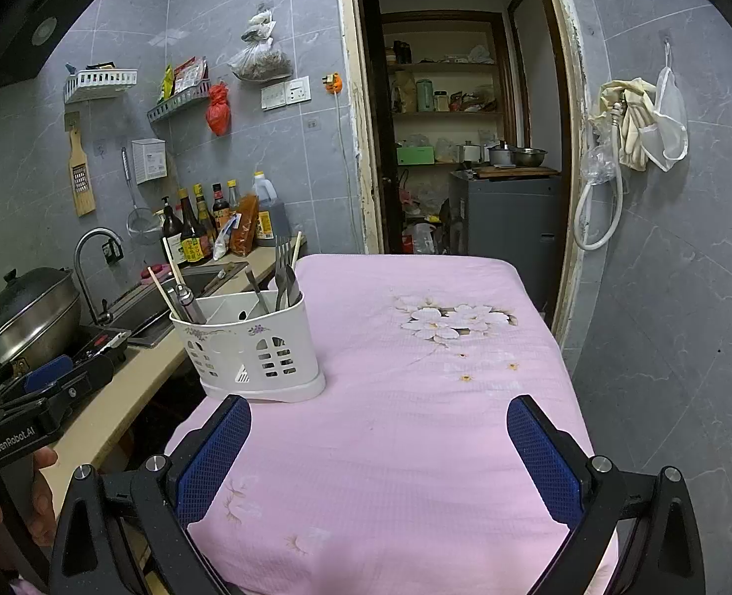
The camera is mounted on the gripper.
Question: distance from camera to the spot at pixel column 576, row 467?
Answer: About 5.7 centimetres.

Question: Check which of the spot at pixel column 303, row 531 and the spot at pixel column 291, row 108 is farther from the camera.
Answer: The spot at pixel column 291, row 108.

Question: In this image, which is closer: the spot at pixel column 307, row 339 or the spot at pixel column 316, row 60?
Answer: The spot at pixel column 307, row 339.

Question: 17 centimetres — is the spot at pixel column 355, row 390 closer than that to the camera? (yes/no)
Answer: No.

